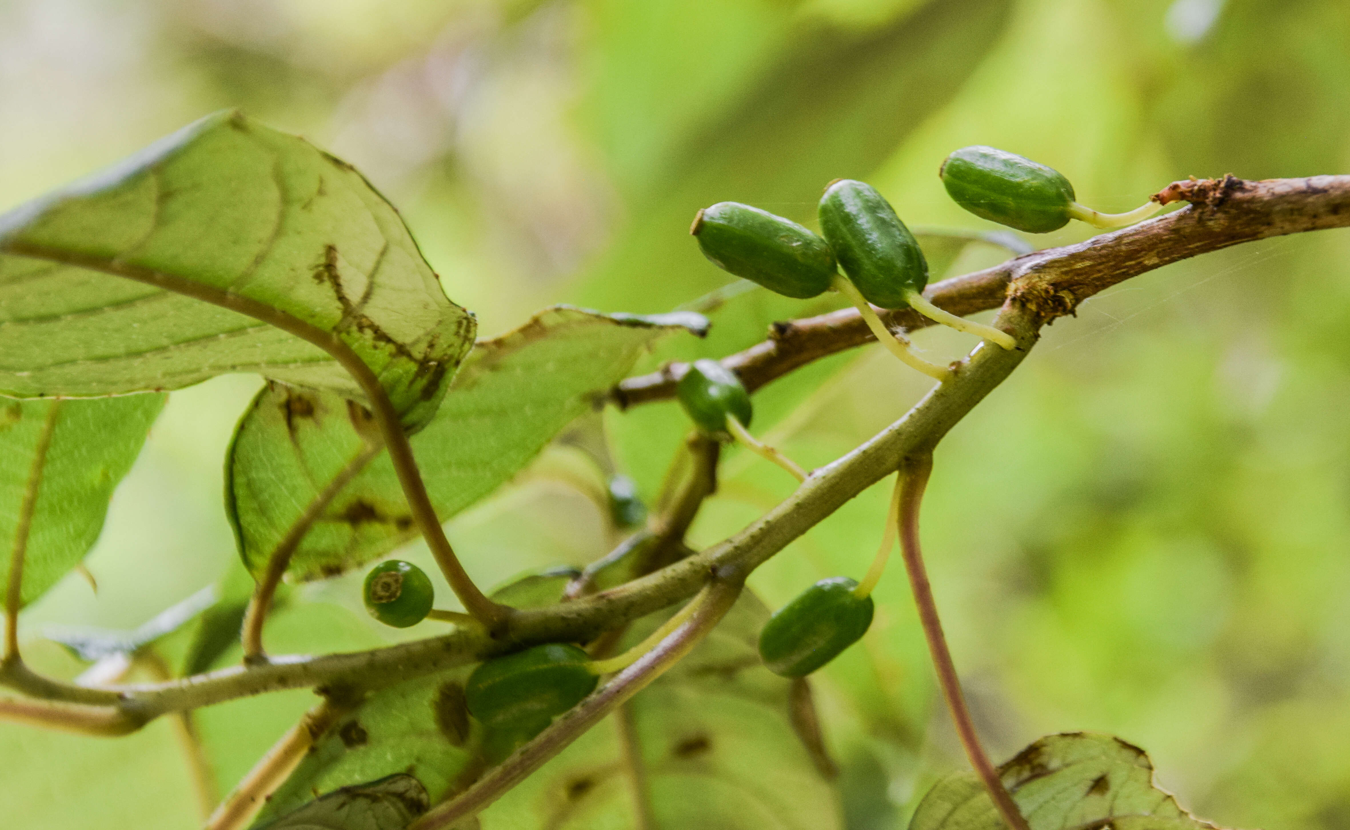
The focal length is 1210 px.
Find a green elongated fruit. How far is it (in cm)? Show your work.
Pixel: (764, 248)
Edge pixels: (694, 219), (832, 277)
Size in the image = sqrt((832 - 694)^2 + (277 - 219)^2) = 150 px
Physical size: about 1.3 cm
Depth = focal length * physical size / size in the image = 1210 * 1.3 / 150 = 10.5 cm
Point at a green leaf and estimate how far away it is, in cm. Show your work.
Pixel: (448, 444)
Edge pixels: (234, 525), (696, 315)
Size in the image = sqrt((696 - 234)^2 + (525 - 315)^2) = 507 px
Physical size: about 5.3 cm
Depth = focal length * physical size / size in the image = 1210 * 5.3 / 507 = 12.6 cm
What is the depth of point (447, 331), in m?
0.11
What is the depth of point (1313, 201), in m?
0.10
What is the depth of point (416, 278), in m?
0.10
